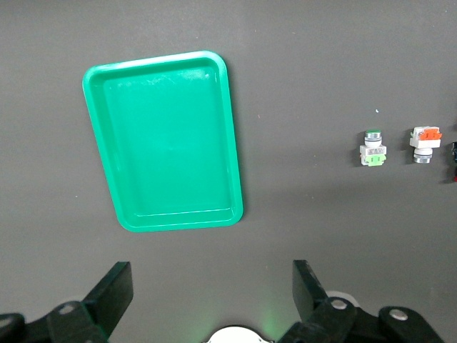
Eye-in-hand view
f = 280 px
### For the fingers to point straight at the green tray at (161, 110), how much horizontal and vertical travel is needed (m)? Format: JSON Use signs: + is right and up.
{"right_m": -0.123, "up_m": 0.152}

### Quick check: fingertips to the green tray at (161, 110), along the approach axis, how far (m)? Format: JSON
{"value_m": 0.377}

